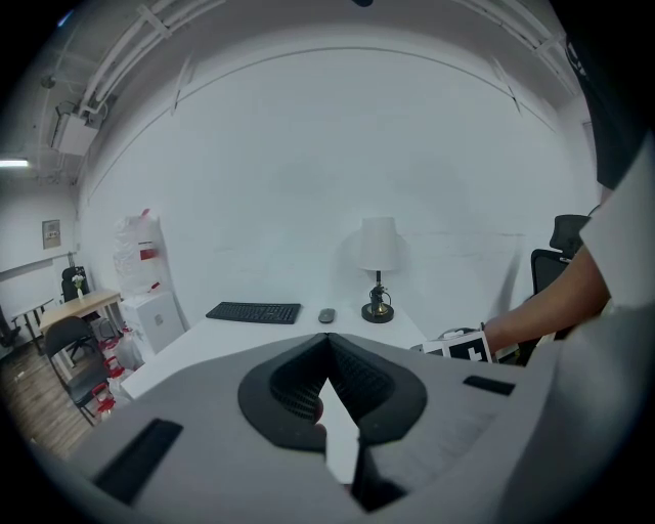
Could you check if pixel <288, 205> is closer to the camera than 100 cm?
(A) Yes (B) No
(A) Yes
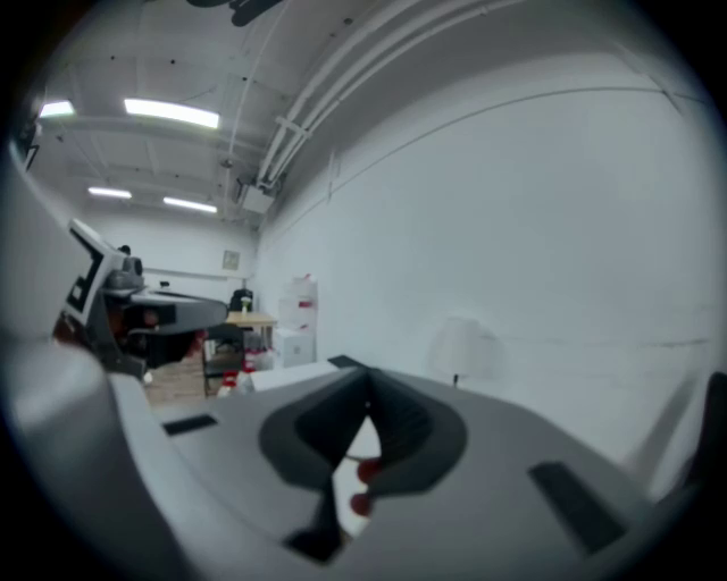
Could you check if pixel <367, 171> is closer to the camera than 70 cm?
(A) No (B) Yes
(A) No
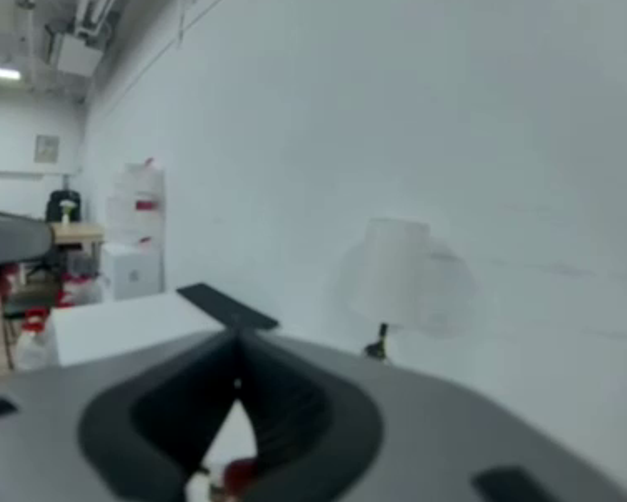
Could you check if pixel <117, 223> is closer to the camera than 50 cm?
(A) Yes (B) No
(B) No
